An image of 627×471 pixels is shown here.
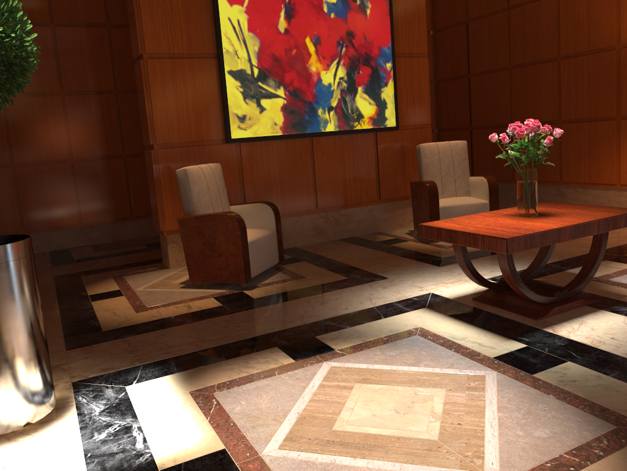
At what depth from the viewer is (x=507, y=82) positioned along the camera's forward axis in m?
7.70

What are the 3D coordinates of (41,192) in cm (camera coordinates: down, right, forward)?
(-25, -325, 649)

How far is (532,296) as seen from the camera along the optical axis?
3101 mm

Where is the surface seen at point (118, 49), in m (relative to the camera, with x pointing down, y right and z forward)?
(-2.03, -2.42, 6.74)

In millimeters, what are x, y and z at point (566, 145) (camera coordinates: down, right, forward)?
(-883, 3258, 6981)

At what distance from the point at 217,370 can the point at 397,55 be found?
14.5 ft

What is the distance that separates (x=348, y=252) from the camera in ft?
17.1

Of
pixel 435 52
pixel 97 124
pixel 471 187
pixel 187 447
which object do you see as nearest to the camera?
pixel 187 447

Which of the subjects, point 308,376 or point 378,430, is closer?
point 378,430

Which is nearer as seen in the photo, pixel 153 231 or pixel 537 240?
pixel 537 240

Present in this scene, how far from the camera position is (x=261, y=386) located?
2.52m

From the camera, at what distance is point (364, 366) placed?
2.65m

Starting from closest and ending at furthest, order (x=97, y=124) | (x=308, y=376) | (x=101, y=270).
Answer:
1. (x=308, y=376)
2. (x=101, y=270)
3. (x=97, y=124)

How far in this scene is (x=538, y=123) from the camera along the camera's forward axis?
3.15 metres

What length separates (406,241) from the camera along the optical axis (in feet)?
18.1

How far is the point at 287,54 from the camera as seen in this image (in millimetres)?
5358

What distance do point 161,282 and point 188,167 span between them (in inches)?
40.5

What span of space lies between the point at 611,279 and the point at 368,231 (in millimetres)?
2781

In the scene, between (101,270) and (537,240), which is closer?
(537,240)

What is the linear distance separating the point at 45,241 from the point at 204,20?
348 centimetres

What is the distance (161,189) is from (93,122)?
232 centimetres

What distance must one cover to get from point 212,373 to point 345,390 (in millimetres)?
709

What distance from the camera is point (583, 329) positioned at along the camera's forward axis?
9.48ft
